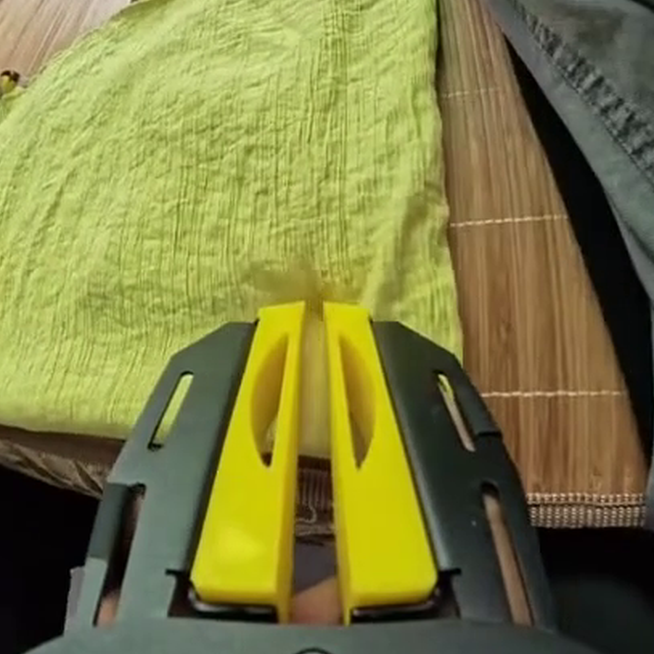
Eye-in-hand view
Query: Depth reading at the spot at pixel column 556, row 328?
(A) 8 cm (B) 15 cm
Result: (B)
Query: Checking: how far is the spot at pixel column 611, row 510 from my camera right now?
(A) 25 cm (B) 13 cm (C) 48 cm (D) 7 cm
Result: (B)
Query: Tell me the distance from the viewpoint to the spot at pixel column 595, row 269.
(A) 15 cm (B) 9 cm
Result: (A)
